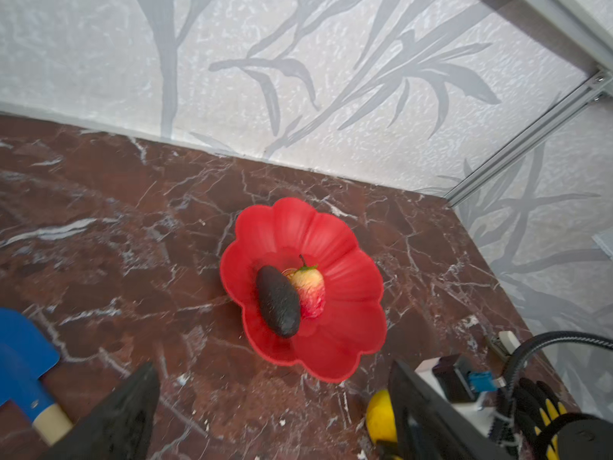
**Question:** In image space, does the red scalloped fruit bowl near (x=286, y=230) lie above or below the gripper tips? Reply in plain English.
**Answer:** The red scalloped fruit bowl near (x=286, y=230) appears above the gripper tips in the photo.

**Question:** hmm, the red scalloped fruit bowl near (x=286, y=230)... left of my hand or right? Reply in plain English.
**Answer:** To bring the tool in line with the red scalloped fruit bowl near (x=286, y=230), nudge it right.

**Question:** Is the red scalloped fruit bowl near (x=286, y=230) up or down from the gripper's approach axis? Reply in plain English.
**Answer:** In the gripper frame, pointing straight at the red scalloped fruit bowl near (x=286, y=230) requires the gripper to move down.

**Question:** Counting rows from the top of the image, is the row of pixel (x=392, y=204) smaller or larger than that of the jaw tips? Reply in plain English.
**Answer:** The row number is smaller for pixel (x=392, y=204).

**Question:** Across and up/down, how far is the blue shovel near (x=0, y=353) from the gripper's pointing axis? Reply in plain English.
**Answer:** To center the blue shovel near (x=0, y=353) on the tool axis, the gripper moves 0.251 m left and 0.116 m down.

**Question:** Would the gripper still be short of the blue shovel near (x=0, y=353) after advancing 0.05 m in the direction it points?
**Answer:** yes

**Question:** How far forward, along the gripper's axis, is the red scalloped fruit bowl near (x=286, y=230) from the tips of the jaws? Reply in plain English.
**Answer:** In the gripper's forward direction, the gap from the tips to the red scalloped fruit bowl near (x=286, y=230) measures 0.325 m.

